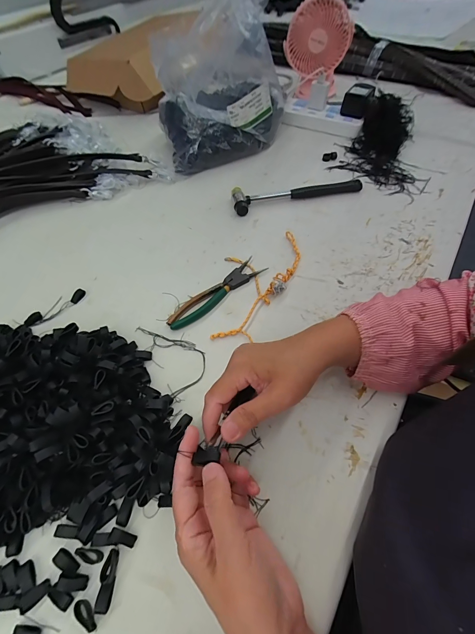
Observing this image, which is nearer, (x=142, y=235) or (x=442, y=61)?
(x=142, y=235)

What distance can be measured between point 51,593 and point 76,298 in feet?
1.08

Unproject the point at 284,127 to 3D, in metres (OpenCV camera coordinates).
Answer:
(0.112, -0.449, 0.684)

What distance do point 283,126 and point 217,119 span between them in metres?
0.20

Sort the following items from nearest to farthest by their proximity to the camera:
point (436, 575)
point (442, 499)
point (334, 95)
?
point (436, 575)
point (442, 499)
point (334, 95)

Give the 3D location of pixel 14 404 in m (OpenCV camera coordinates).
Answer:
(-0.233, 0.092, 0.300)

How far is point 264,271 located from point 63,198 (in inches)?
17.03

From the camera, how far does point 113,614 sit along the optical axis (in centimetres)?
23.3

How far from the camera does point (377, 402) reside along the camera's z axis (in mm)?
316

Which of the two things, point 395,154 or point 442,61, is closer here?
point 395,154

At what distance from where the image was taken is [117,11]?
1.01m

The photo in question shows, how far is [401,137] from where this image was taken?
0.62 metres

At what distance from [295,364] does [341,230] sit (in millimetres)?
318

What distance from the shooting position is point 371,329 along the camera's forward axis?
0.28 metres

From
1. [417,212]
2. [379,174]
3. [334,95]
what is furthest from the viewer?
[334,95]

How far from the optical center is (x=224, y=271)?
0.45m

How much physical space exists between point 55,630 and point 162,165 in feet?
2.23

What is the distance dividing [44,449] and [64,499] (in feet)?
0.16

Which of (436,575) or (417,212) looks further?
(417,212)

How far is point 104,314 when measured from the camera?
1.345 feet

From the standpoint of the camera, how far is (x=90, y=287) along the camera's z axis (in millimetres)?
439

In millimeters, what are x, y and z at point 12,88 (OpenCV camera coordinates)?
(-680, -688, 869)

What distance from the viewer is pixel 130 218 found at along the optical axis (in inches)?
20.62
